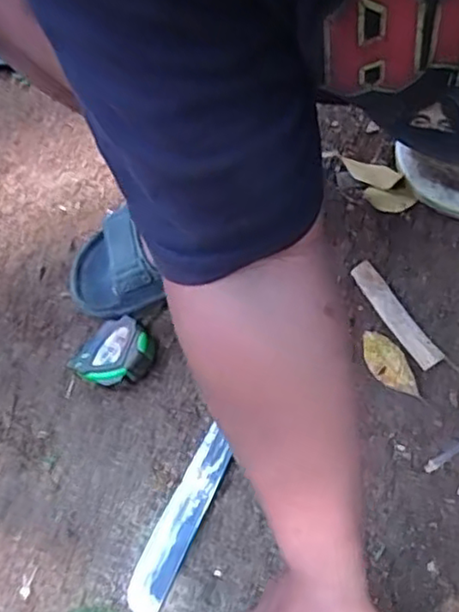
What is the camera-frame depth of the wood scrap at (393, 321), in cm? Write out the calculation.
Edges: (355, 265), (435, 365)
True size across the line of sight ≈ 14.3 cm
Size in pixels = sqrt((435 - 355)^2 + (365 - 265)^2) = 128 px
Focal length ≈ 650 px
Depth = focal length * true size / size in pixels = 650 * 14.3 / 128 = 72.6 cm
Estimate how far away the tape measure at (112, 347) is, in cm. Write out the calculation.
Edges: (143, 325), (89, 382)
True size across the line of sight ≈ 8.4 cm
Size in pixels = sqrt((143 - 89)^2 + (382 - 325)^2) = 79 px
Depth = focal length * true size / size in pixels = 650 * 8.4 / 79 = 69.1 cm
